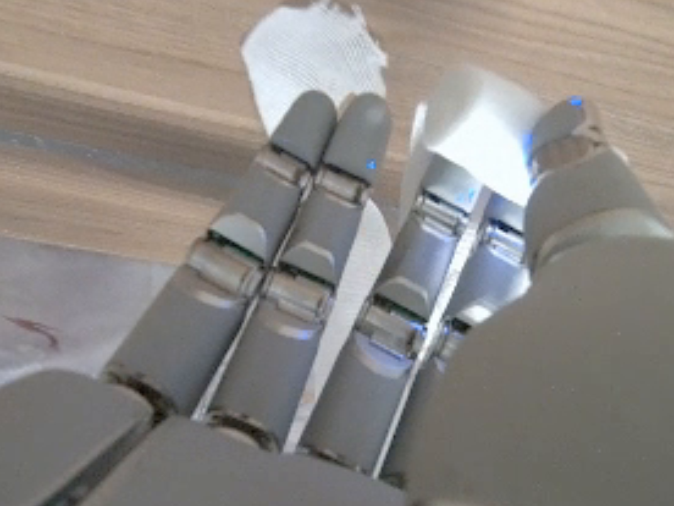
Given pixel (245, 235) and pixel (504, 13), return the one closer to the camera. pixel (245, 235)
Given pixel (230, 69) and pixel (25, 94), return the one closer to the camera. pixel (230, 69)
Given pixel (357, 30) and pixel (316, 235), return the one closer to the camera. pixel (316, 235)
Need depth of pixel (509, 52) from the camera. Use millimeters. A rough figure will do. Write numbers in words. two hundred twenty-five millimetres
